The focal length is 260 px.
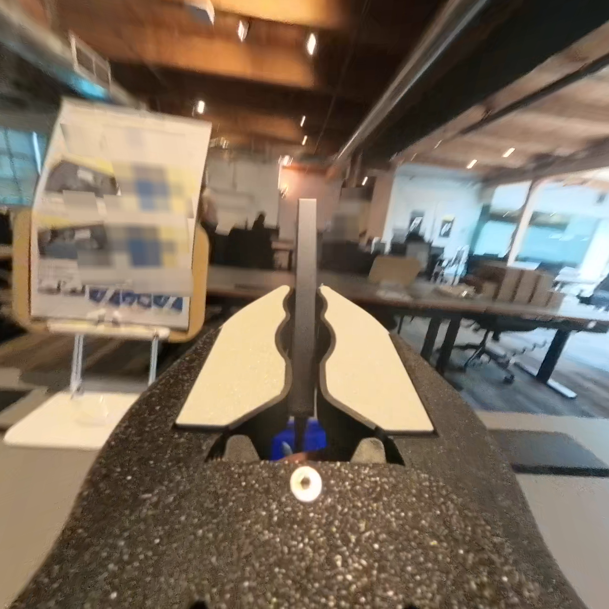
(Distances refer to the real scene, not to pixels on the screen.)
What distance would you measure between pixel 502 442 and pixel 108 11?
5.60 metres

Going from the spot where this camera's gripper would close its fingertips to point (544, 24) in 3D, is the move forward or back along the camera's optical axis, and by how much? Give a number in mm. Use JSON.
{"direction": "forward", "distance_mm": 1517}

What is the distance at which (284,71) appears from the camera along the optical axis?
3.64 metres

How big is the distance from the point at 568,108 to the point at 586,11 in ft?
12.72

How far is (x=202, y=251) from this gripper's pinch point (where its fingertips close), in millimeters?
408

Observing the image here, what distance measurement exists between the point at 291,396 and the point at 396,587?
0.07 meters

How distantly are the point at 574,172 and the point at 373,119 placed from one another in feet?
14.05

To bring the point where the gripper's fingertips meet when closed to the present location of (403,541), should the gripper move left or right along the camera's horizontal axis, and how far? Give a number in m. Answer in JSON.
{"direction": "right", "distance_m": 0.017}

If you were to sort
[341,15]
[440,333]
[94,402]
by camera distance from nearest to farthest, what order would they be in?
[94,402] < [341,15] < [440,333]

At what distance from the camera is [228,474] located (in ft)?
0.16

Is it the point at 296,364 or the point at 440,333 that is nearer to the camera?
the point at 296,364

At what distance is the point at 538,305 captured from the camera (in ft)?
6.82

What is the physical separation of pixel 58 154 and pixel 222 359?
66.0 centimetres

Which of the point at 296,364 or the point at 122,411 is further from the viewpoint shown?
the point at 122,411

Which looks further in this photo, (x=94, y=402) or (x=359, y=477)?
(x=94, y=402)

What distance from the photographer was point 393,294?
179.9 cm

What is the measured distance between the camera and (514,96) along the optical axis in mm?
3821

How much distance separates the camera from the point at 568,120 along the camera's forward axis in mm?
4042

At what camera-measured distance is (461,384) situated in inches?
86.74

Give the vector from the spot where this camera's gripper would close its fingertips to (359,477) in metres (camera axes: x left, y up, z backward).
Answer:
(-0.011, -0.044, 0.094)

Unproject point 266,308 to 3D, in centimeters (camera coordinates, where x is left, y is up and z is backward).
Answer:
(1.5, -0.2, -10.4)

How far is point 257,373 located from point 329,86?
4.88 meters

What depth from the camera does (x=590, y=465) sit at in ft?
1.79

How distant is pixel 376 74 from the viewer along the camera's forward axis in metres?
3.65

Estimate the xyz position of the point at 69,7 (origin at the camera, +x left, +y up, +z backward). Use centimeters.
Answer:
(295.8, 374.2, -322.2)

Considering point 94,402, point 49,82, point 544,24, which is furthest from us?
point 49,82

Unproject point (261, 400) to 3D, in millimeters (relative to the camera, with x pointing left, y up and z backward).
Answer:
(11, -26, -68)
